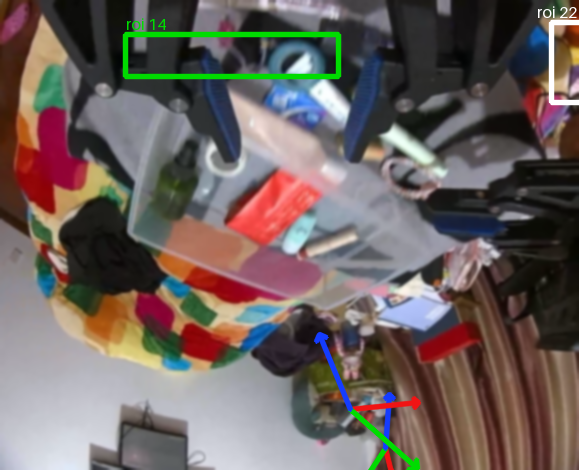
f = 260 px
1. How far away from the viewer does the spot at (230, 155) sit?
0.11 metres
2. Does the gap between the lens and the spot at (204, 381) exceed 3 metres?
No
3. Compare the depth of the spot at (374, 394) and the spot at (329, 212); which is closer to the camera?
The spot at (329, 212)
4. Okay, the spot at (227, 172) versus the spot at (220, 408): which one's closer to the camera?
The spot at (227, 172)
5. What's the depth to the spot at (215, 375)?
1.50 metres
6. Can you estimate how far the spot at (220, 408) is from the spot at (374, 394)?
1.08 metres
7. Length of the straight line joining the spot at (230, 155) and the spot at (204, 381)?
1.73 metres
